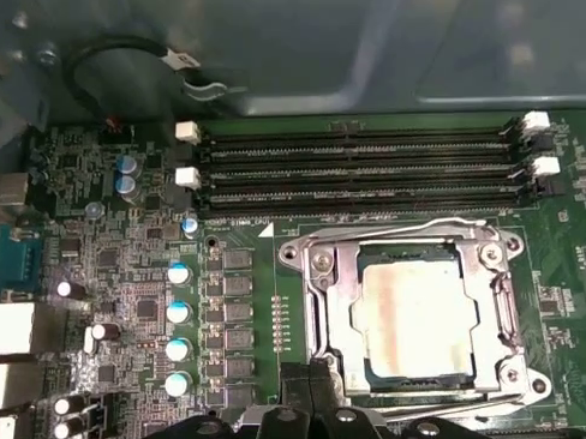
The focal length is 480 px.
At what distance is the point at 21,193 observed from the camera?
17.4cm

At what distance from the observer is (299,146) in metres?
0.21

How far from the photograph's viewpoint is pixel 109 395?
0.585 feet

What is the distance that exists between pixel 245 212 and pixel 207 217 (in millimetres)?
16

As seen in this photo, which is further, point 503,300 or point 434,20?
point 503,300

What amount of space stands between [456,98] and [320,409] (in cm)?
14.9

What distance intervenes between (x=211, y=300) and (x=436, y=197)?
0.10m

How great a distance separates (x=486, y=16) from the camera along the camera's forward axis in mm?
157

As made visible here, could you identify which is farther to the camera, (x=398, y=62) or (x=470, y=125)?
(x=470, y=125)

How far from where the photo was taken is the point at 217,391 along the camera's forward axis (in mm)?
184

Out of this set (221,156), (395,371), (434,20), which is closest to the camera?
(434,20)

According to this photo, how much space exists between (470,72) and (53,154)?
7.08 inches

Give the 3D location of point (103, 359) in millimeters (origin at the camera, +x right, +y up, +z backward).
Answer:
(-73, -54, -185)

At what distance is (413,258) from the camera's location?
7.72 inches

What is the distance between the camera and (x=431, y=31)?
0.537ft

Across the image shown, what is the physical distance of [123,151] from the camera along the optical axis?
206mm

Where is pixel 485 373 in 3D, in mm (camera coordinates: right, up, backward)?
(73, -58, -184)
